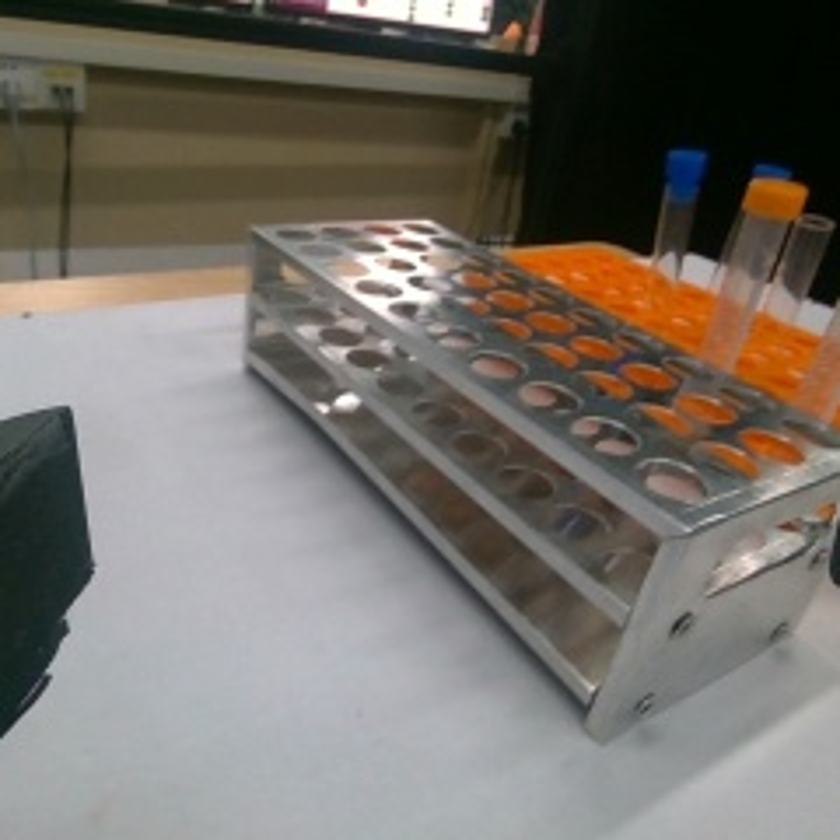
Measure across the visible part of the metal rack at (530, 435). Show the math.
Physical span: about 24.5 cm
Edges: (378, 221), (772, 643)
Span in pixels = sqrt((772 - 378)^2 + (643 - 221)^2) = 577 px
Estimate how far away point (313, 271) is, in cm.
30.5
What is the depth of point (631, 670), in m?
0.198
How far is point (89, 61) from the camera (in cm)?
138.7
